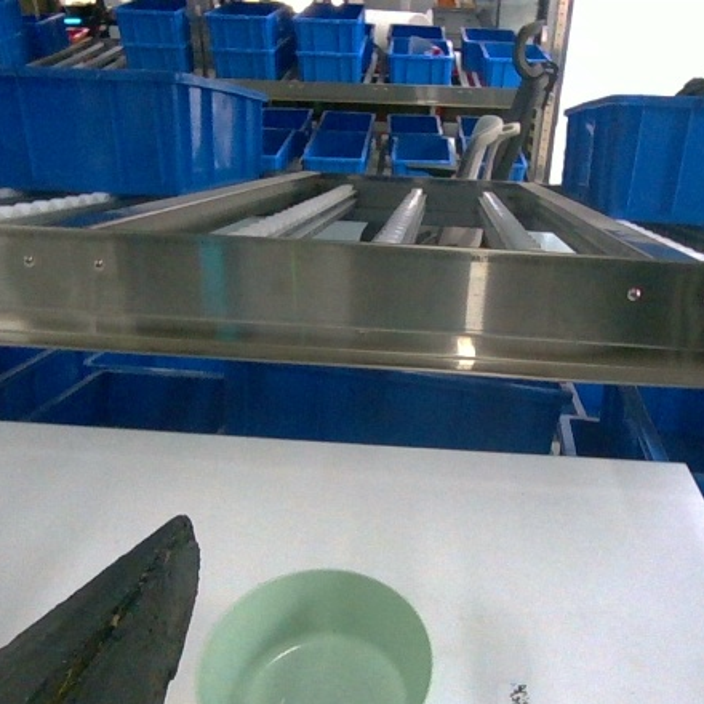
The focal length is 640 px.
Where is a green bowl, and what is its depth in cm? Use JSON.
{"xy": [317, 668], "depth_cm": 36.7}
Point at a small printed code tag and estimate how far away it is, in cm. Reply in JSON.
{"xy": [512, 695], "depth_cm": 36.1}
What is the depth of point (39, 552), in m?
0.447
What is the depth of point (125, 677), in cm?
7.7
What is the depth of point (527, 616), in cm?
41.0
